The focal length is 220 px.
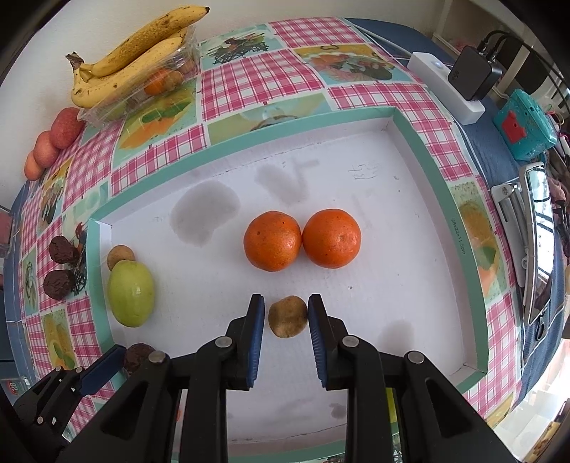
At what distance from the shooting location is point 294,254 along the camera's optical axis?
0.123 m

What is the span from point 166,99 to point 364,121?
228mm

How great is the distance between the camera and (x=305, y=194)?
0.154 meters

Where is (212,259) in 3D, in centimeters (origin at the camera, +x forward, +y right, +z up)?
(15.1, -5.1, -1.0)

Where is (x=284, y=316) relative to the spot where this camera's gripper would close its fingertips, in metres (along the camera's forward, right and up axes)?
(-0.010, -0.001, -0.004)

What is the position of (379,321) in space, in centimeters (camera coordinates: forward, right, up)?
(13.3, 6.5, -5.2)

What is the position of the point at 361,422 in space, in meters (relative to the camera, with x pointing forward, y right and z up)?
(0.041, 0.021, -0.047)

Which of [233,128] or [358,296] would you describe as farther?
[233,128]

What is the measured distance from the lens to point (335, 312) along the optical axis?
13.7cm

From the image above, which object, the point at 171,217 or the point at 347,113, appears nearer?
the point at 347,113

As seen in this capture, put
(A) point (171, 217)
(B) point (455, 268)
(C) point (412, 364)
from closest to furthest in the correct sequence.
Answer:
(C) point (412, 364) < (B) point (455, 268) < (A) point (171, 217)

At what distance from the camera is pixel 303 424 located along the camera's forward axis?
0.401 ft

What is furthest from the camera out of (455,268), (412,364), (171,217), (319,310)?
(171,217)

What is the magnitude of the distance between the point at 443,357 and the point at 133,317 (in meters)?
0.235

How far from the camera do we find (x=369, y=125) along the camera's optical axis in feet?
0.499

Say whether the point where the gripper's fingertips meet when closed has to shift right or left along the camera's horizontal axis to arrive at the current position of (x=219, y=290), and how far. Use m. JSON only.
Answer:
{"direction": "left", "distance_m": 0.046}

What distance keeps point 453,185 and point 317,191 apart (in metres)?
0.131

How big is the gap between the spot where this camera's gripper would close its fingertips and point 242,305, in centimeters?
3.3

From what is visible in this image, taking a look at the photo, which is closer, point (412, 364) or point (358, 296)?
point (412, 364)

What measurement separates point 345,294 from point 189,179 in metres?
0.146

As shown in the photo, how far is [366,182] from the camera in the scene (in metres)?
0.152

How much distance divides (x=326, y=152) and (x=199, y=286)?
140 millimetres

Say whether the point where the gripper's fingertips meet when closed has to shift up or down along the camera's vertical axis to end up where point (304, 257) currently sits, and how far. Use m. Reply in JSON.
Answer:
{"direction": "up", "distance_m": 0.028}

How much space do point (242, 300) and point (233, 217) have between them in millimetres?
59

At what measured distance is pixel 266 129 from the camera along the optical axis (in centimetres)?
13.7

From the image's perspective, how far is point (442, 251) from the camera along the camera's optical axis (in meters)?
0.137

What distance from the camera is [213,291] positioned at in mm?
146
